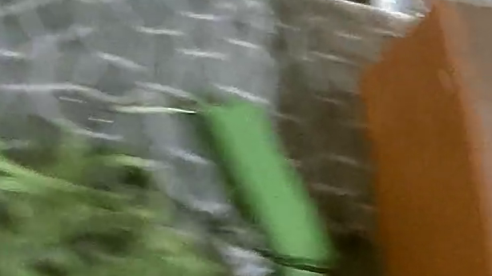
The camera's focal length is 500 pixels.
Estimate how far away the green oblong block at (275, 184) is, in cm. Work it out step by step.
Physical span ≈ 3.3 cm
Opposite edges: (239, 203), (297, 174)
Apparent span = √((297 − 239)² + (203 − 174)²) = 65 px
Distance = focal length × physical span / apparent span = 500 × 3.3 / 65 = 25.4 cm
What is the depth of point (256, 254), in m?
0.251
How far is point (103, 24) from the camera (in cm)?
27.5
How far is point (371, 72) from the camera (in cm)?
29.0
